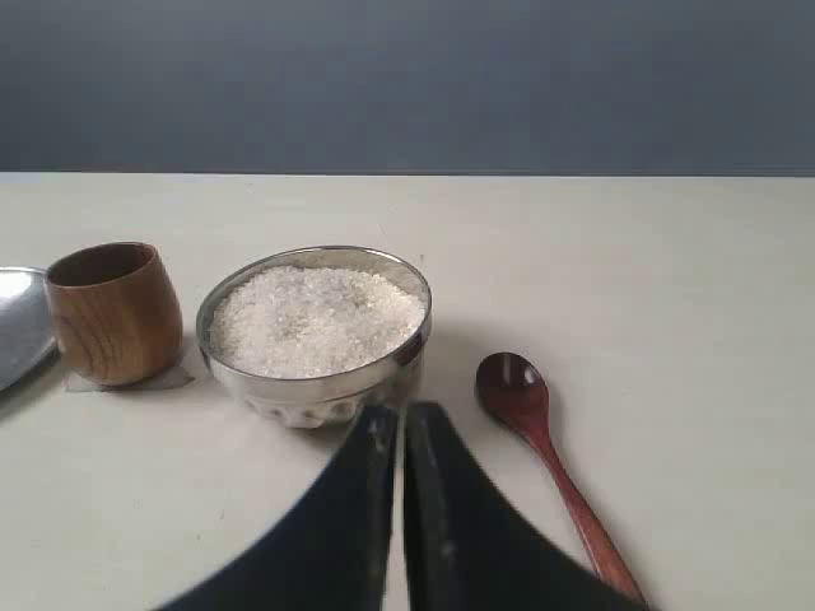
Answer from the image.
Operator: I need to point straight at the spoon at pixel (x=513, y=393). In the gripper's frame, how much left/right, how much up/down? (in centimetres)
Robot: Aligning the claw with the spoon at pixel (x=513, y=393) in the end effector's frame takes 7 centimetres to the right and 12 centimetres down.
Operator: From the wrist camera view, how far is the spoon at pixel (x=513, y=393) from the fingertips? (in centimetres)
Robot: The gap from the gripper tips to the spoon at pixel (x=513, y=393) is around 26 centimetres.
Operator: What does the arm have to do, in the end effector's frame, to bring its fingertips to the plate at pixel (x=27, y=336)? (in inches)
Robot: Using the gripper's own axes, the move from the fingertips to the plate at pixel (x=27, y=336) is 11 inches to the left, 5 inches down and 13 inches forward.
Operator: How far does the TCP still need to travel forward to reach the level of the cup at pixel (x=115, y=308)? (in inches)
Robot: The forward distance from the fingertips along the gripper's pointing direction to the cup at pixel (x=115, y=308) is 10 inches.
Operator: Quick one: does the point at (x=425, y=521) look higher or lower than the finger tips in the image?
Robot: In the image, the point at (x=425, y=521) appears lower than the finger tips.
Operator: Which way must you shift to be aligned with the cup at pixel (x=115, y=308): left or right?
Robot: With the gripper as reference, the cup at pixel (x=115, y=308) sits to the left.
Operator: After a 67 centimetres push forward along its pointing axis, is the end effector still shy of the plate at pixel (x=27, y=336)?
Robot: No
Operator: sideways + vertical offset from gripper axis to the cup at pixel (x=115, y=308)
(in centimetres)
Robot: In the gripper's frame, pointing the fingers straight at the cup at pixel (x=115, y=308) calls for a shift of 17 centimetres to the left and 8 centimetres down.
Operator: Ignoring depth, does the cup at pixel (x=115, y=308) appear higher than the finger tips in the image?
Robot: Yes.
